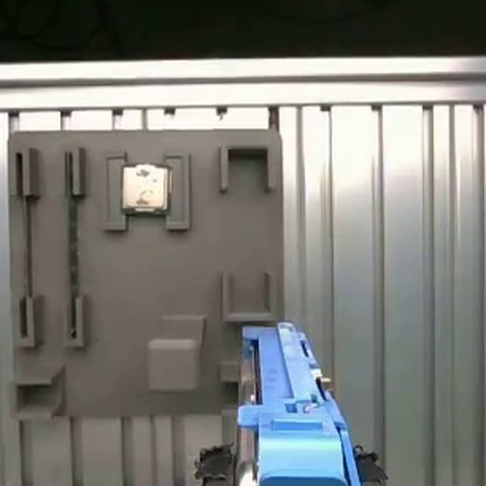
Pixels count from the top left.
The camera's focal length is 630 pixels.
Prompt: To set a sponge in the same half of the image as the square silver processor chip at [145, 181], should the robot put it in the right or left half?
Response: left

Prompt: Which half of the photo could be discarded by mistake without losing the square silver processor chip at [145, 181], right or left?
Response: right

